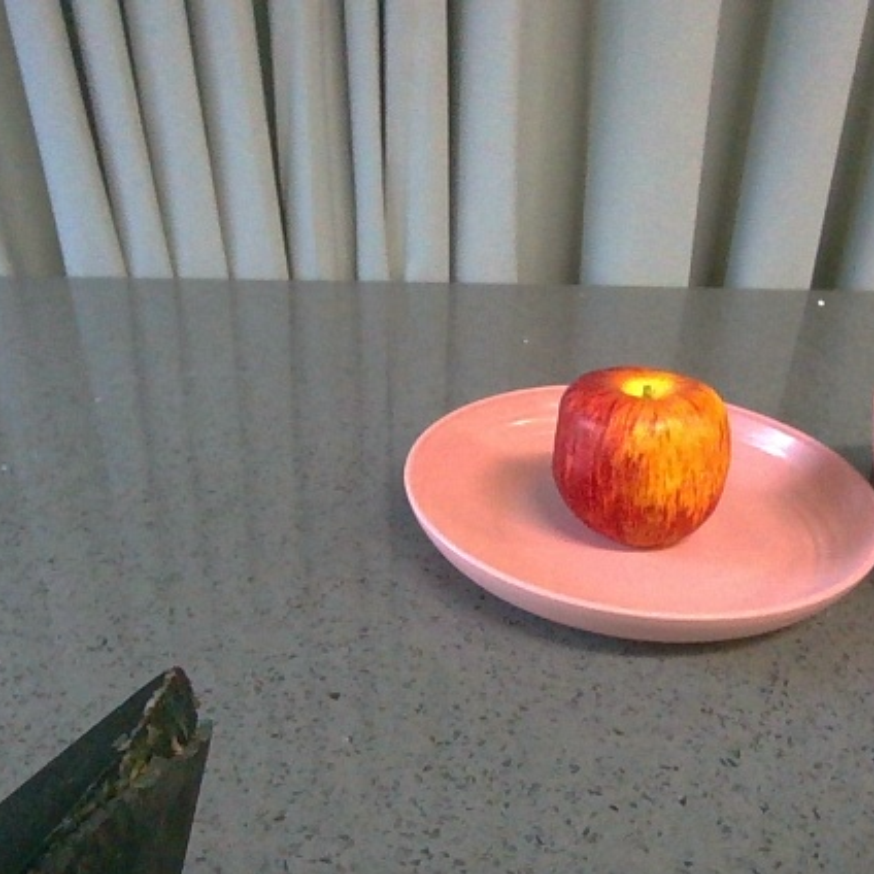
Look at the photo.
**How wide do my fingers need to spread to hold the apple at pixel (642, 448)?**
6.4 centimeters.

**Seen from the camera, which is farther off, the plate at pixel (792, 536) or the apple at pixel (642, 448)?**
The plate.

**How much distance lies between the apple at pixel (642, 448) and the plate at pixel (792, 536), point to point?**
9.3 centimeters.

